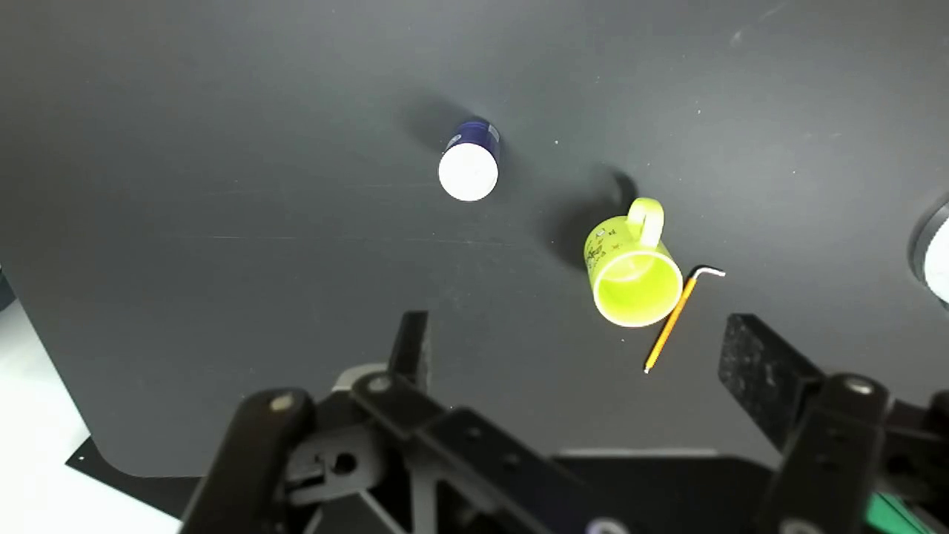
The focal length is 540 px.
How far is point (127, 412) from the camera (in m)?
0.793
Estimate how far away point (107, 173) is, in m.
0.618
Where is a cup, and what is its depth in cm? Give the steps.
Pixel: (638, 292)
Endpoints: (617, 217), (649, 326)
Size in the image = sqrt((649 - 617)**2 + (326 - 217)**2) = 114 px
Real size ~ 12.3 cm
Depth = focal length * real size / size in the image = 540 * 12.3 / 114 = 58.3 cm
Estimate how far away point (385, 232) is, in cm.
63.4
